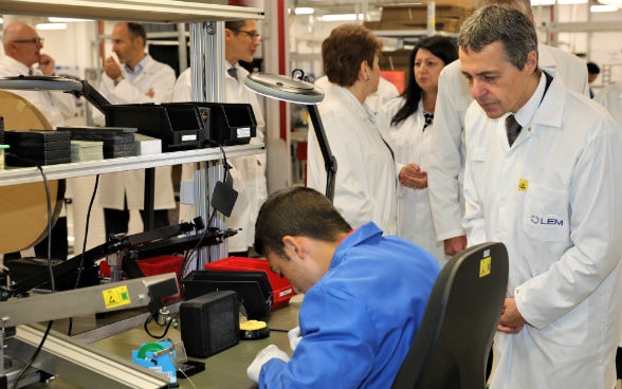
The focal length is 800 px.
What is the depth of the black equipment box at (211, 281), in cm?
254.5
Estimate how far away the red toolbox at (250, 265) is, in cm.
274.8
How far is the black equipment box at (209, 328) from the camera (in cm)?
224.6
